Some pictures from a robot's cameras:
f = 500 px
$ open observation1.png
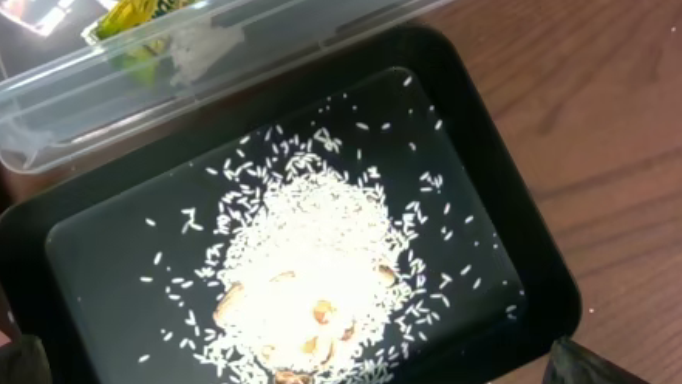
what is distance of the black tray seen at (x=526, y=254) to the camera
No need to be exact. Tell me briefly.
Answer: Depth: 291 millimetres.
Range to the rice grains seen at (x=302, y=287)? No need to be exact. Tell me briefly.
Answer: Roughly 290 millimetres from the viewpoint.
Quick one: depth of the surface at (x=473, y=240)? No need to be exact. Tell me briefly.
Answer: Around 302 millimetres.
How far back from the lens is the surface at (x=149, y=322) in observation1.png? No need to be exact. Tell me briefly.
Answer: Roughly 281 millimetres.
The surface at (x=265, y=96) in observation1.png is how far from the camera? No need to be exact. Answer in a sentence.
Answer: It's about 285 millimetres away.
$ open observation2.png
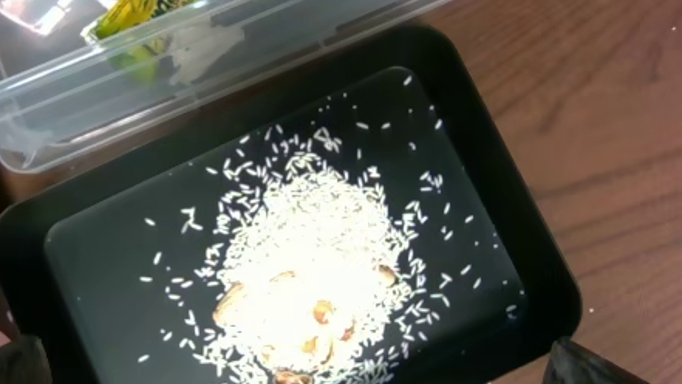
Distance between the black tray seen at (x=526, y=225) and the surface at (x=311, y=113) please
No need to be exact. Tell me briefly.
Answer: About 136 millimetres, straight-line.
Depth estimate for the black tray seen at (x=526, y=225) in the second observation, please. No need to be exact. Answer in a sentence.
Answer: It's 282 millimetres away.
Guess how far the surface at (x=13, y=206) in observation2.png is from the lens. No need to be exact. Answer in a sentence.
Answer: That's 246 millimetres.
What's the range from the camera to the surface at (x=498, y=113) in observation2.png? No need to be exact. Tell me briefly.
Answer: About 312 millimetres.
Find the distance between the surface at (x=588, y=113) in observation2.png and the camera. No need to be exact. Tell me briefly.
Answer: Maybe 317 millimetres.
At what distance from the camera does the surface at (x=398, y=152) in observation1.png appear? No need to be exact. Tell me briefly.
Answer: Maybe 304 millimetres.
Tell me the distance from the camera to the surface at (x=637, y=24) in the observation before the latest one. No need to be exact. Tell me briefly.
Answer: 327 millimetres.
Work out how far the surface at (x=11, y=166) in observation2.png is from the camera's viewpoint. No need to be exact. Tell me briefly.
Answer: About 280 millimetres.
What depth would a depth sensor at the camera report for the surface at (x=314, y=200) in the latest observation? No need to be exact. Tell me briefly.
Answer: 296 millimetres, roughly.
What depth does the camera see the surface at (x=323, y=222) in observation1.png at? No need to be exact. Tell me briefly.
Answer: Depth: 295 millimetres.
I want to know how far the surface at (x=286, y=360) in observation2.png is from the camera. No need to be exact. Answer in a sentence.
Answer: The surface at (x=286, y=360) in observation2.png sits about 285 millimetres away.
